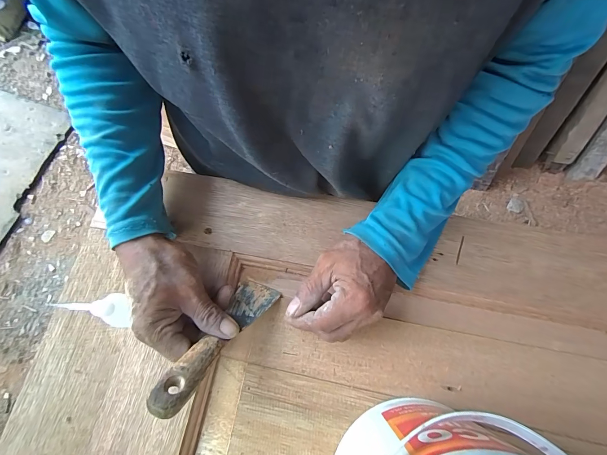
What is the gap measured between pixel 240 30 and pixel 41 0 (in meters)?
0.21

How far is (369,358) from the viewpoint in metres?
0.34

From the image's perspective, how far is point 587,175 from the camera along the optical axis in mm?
1237

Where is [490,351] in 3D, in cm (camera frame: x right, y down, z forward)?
(20.2, 13.3, 33.9)

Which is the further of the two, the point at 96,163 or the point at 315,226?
the point at 315,226

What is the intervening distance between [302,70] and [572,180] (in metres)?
1.50

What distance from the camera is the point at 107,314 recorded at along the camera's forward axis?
311 mm

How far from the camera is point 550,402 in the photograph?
32.5cm

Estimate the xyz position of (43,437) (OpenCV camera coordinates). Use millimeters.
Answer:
(-271, 219, 327)

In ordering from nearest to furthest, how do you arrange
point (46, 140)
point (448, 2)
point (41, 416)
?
1. point (448, 2)
2. point (41, 416)
3. point (46, 140)

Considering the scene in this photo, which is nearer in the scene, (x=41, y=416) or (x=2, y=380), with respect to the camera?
(x=41, y=416)

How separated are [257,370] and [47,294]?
55.05 inches

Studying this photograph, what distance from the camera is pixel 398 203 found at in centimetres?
31.7

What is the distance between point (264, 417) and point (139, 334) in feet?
0.51

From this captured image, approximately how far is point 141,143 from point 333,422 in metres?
0.35

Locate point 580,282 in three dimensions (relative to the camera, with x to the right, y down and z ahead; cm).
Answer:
(30.5, 6.0, 34.6)

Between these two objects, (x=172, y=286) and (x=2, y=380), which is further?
(x=2, y=380)

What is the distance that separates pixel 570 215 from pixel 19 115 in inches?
100.98

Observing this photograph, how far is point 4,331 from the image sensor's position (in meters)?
1.27

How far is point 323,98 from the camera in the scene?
24.1cm

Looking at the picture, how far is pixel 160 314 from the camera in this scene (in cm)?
28.3

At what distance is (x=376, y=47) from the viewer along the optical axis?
0.616ft

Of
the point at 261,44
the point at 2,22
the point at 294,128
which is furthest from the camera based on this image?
the point at 2,22
